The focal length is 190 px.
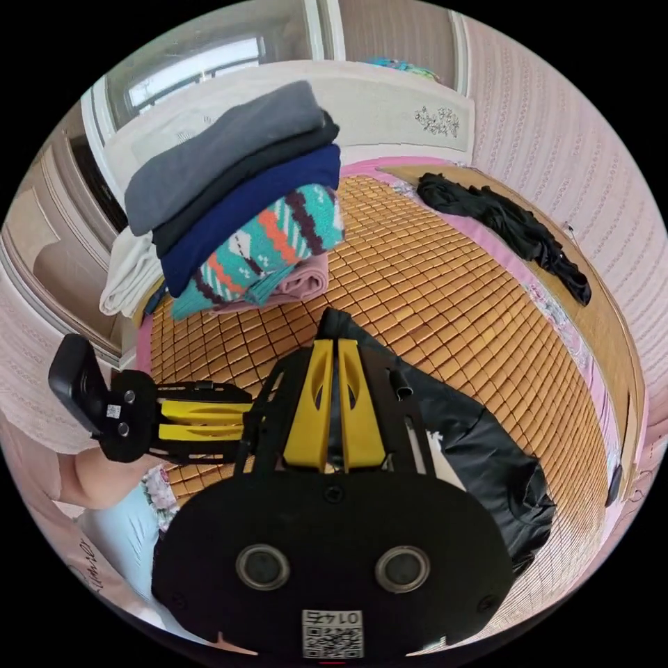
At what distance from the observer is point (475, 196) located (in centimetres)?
47.9

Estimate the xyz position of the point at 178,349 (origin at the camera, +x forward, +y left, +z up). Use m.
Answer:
(0.342, 0.339, -0.021)

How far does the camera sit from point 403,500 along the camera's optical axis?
41 millimetres

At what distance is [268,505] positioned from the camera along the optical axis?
0.04 metres

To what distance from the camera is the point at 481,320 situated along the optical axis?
12.84 inches

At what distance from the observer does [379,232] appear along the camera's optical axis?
1.509ft

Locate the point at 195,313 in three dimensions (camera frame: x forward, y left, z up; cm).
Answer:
(38.4, 32.3, 6.1)

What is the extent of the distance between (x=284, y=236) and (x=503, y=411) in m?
0.44

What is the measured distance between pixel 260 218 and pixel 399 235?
1.225ft

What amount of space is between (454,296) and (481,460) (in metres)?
0.31

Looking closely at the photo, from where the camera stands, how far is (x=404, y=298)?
0.36 m

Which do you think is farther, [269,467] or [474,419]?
[474,419]

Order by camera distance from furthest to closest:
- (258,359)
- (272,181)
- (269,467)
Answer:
1. (258,359)
2. (272,181)
3. (269,467)

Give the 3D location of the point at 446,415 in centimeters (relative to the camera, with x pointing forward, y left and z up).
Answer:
(25.4, -16.8, -11.3)

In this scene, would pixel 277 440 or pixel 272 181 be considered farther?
pixel 272 181

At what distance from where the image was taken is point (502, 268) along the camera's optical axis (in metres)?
0.40

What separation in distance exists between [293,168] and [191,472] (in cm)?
48.4

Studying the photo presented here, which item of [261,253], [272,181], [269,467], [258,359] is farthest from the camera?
[258,359]

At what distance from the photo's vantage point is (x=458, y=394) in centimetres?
26.3

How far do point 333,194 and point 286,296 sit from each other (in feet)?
0.66

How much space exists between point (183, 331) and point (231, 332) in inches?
5.62

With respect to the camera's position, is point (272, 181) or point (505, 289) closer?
point (272, 181)

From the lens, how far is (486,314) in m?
0.33
